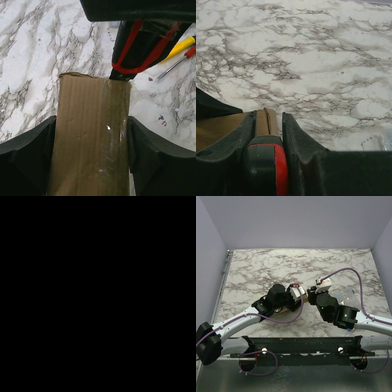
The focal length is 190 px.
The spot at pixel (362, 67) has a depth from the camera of 48.0 cm.
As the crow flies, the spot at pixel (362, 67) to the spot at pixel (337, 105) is 12.9 cm.
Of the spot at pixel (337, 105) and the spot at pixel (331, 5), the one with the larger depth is the spot at pixel (331, 5).
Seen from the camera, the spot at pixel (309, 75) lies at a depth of 47.2 cm.
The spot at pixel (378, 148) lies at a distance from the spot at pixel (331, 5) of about 44.5 cm.
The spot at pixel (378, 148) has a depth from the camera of 39.0 cm.
